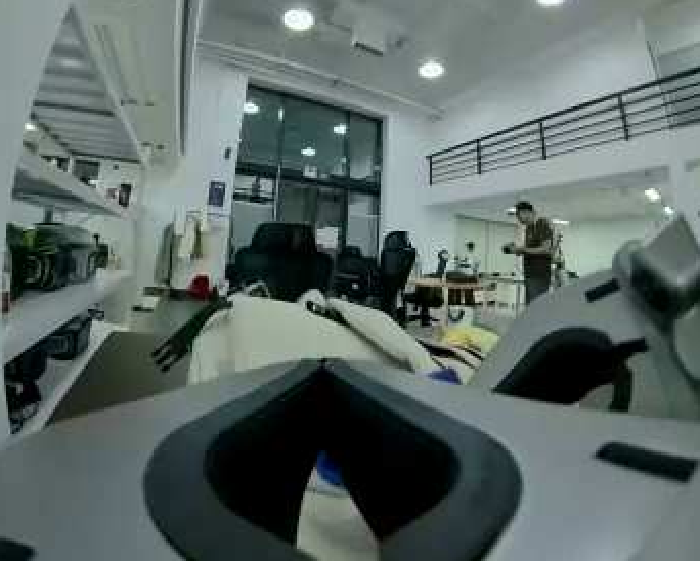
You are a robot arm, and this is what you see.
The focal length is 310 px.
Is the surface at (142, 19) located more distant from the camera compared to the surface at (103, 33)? no
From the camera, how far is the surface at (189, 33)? Around 1.74 m.
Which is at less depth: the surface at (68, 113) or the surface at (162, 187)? Closer: the surface at (68, 113)
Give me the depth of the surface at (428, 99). Roughly 6.98 m.
